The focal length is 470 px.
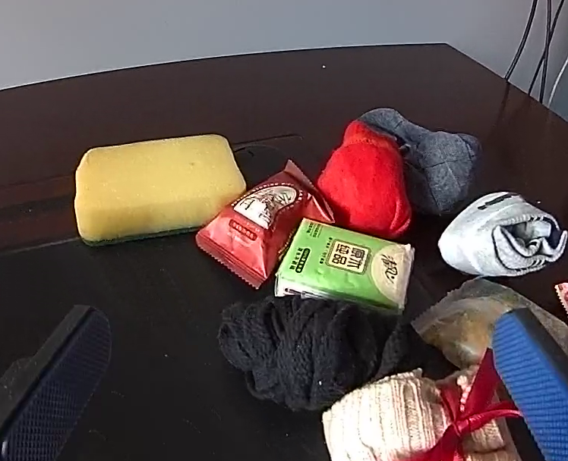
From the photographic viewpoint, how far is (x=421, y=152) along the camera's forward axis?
11.79 inches

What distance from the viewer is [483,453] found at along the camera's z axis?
0.146 metres

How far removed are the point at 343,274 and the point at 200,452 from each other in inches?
4.36

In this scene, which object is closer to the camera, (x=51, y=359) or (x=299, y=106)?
(x=51, y=359)

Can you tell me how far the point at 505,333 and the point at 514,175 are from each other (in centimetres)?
31.9

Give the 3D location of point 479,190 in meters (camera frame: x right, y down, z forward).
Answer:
(0.157, -0.029, 0.352)

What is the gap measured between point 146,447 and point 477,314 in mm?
170

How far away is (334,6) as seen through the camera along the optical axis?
500 mm

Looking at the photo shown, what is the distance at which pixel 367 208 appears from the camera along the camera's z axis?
10.37 inches

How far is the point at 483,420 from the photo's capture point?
149 mm

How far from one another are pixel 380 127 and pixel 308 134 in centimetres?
6.5

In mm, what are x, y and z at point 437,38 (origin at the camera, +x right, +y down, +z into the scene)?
(216, -268, 591)

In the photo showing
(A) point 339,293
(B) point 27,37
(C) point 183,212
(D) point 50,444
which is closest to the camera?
(D) point 50,444

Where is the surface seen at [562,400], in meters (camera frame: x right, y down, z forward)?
(0.052, 0.034, 0.074)

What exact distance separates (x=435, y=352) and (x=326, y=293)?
0.063 metres

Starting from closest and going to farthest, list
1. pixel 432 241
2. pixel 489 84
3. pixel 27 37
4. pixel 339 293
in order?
pixel 339 293, pixel 432 241, pixel 27 37, pixel 489 84

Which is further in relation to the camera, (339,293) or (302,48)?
(302,48)

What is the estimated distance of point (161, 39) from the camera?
44.1 cm

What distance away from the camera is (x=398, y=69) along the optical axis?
0.511 metres

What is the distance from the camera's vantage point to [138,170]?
0.273 meters

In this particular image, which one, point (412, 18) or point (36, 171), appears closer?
point (36, 171)

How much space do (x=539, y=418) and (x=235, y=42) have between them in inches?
18.94

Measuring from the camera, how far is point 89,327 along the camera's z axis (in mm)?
96
